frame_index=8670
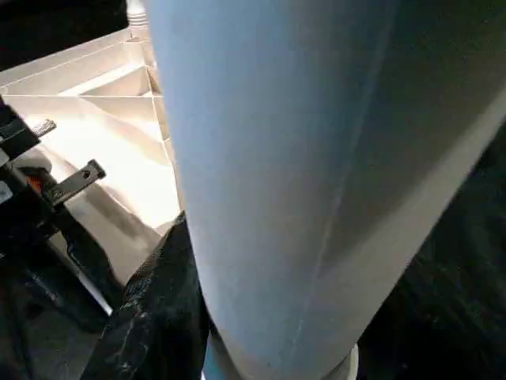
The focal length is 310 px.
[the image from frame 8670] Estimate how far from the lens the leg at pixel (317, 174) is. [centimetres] 4.4
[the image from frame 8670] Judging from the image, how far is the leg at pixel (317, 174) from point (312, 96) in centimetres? 1.1
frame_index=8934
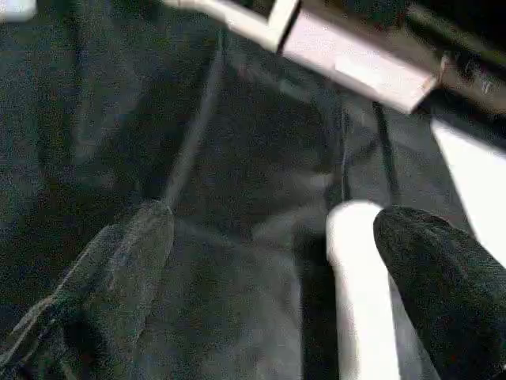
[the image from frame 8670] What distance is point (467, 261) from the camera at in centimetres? 22.5
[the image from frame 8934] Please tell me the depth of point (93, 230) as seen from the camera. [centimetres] 22.7
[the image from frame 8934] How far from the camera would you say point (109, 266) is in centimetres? 6.3
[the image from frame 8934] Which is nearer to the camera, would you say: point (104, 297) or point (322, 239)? point (104, 297)
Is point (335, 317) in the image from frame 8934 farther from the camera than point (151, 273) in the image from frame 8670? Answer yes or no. Yes
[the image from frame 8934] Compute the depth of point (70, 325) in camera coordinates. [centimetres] 5.3
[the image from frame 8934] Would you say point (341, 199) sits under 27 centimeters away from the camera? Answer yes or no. No
